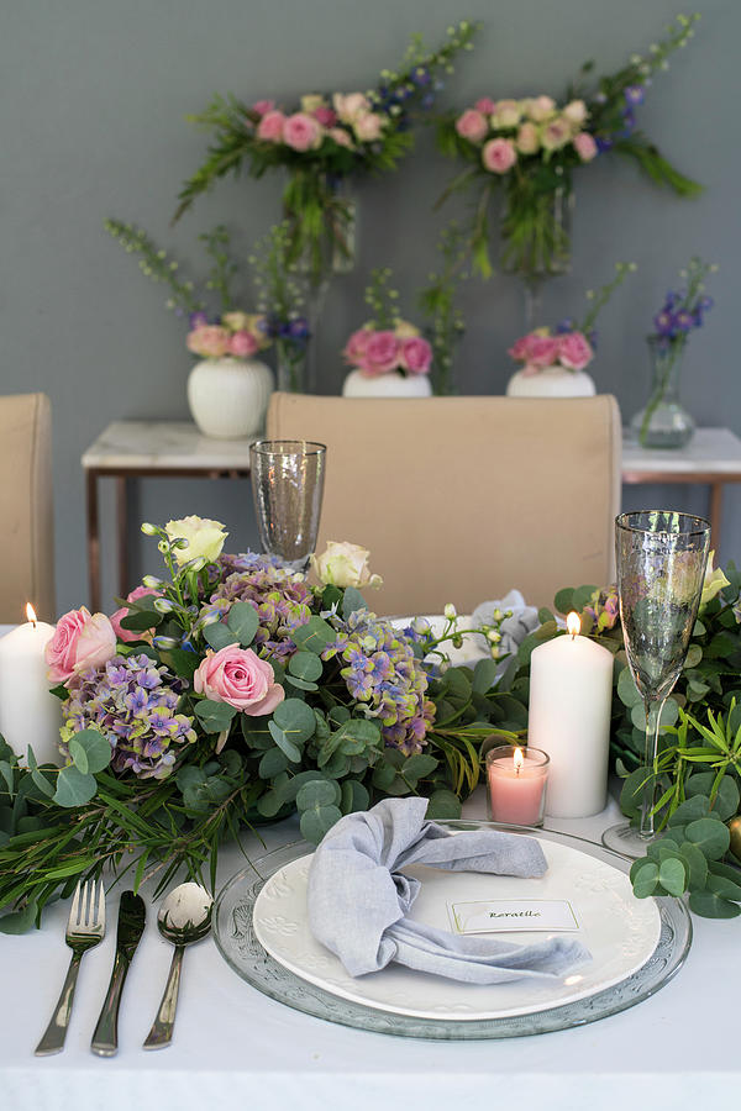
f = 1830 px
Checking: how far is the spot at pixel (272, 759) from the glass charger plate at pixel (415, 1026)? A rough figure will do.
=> About 27 centimeters
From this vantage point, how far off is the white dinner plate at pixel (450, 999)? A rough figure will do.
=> About 110 centimeters
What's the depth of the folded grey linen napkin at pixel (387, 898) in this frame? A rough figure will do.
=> About 115 centimeters
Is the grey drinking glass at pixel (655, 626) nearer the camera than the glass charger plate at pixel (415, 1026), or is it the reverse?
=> The glass charger plate
